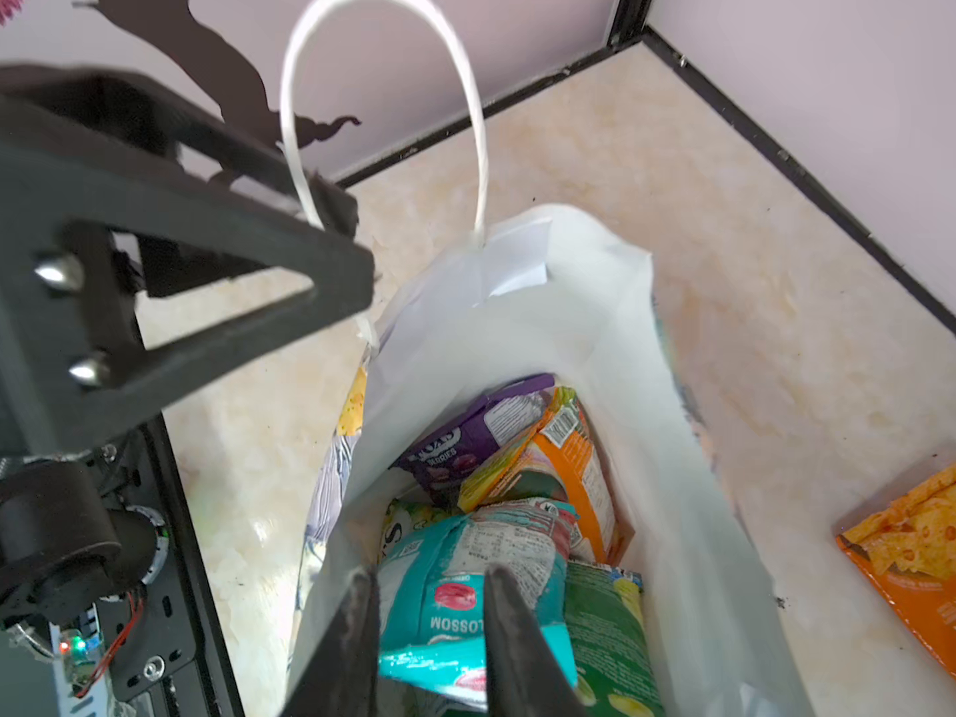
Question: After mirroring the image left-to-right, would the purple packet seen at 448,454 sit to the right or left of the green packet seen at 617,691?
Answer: right

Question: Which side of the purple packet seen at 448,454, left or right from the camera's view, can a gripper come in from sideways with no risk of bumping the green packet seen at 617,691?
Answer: left

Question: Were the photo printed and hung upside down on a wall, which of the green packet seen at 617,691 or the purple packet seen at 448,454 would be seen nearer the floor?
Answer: the purple packet

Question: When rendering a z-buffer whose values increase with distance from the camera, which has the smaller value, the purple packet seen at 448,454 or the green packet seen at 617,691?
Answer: the green packet

